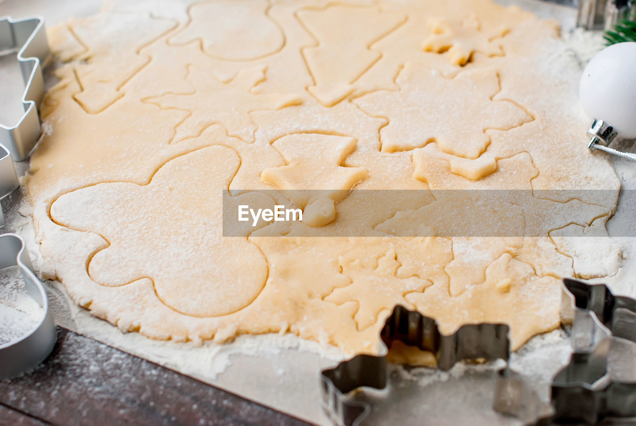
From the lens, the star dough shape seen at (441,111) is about 40 centimeters away.
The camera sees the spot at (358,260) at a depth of 33 centimeters.
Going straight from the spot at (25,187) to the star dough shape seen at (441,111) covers 19 centimeters.
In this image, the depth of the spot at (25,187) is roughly 37 centimeters.
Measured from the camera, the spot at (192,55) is 44 centimeters away.
